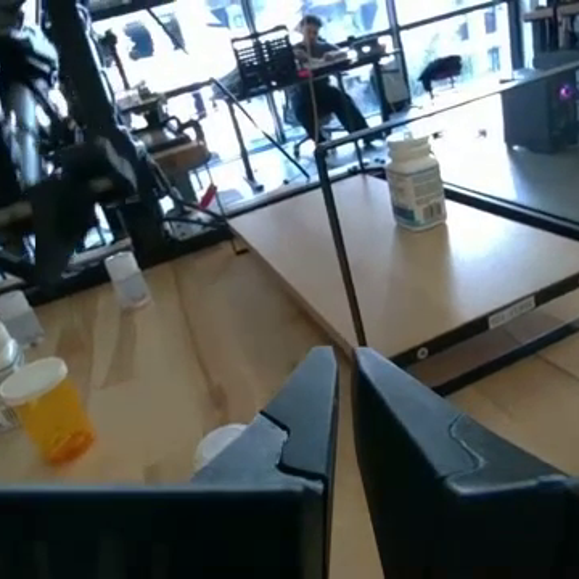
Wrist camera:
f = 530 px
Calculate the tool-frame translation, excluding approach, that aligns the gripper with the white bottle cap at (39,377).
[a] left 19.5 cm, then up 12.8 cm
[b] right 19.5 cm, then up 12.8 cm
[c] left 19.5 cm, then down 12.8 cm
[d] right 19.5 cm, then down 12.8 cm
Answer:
[c]
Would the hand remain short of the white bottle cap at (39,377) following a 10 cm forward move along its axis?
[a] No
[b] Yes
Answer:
[b]
